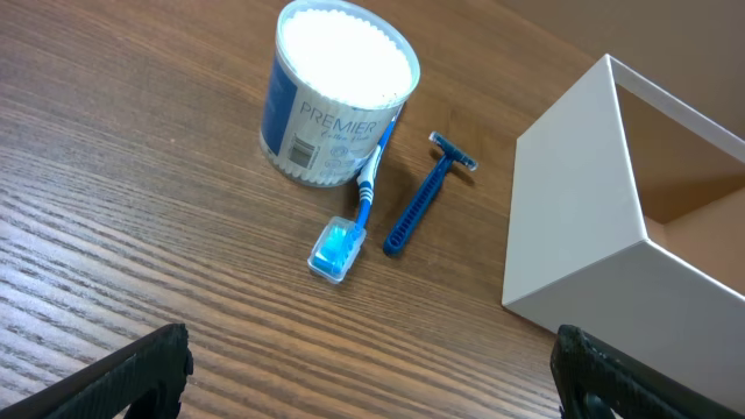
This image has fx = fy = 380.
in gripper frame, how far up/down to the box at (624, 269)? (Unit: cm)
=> down by 3.8
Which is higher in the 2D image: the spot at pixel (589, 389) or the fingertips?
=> the fingertips
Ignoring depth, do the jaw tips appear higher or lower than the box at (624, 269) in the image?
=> lower
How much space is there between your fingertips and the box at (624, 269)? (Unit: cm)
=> 15.8
